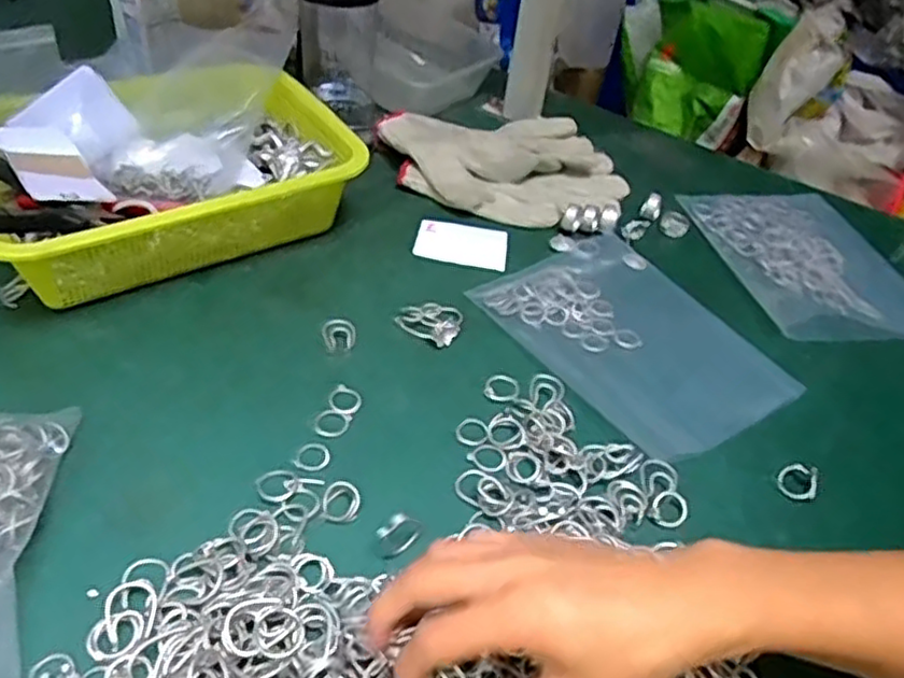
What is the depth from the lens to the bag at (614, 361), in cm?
53.3
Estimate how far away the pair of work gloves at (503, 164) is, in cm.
67.6
